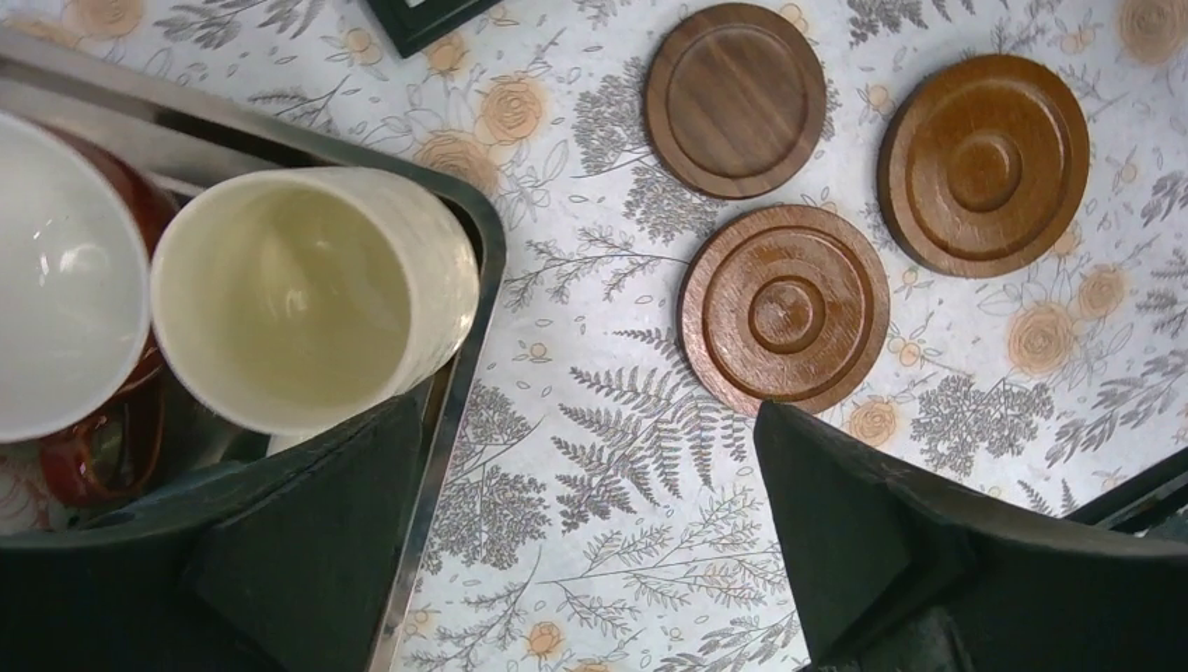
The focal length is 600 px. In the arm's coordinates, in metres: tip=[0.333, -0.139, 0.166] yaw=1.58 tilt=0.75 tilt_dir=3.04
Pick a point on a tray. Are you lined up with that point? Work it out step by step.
Tray: at (195, 140)
Going straight down, the gripper lands at: (559, 340)
Error right in the picture ≈ -0.162 m
Error up in the picture ≈ 0.092 m
Picture right, in the arm's axes = (cos(yaw), sin(yaw)) = (cos(1.58), sin(1.58)) = (-0.009, 1.000)
Picture up, in the arm's axes = (-sin(yaw), cos(yaw)) = (-1.000, -0.009)
Move = error right * picture right + error up * picture up = -0.162 * (-0.009, 1.000) + 0.092 * (-1.000, -0.009) = (-0.091, -0.163) m
Goal = tip + move = (0.333, -0.139) + (-0.091, -0.163) = (0.242, -0.302) m
Distance to move = sqrt((-0.091)^2 + (-0.163)^2) = 0.187 m
Lined up (within 0.02 m)? 0.187 >= 0.02, so no
